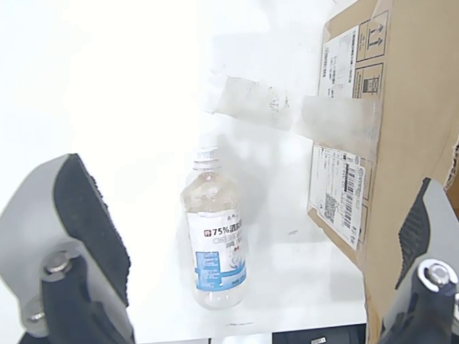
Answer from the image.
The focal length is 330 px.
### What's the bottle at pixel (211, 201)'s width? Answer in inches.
2.2

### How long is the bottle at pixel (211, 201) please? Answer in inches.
7.4

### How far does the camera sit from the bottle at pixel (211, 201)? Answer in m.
0.348

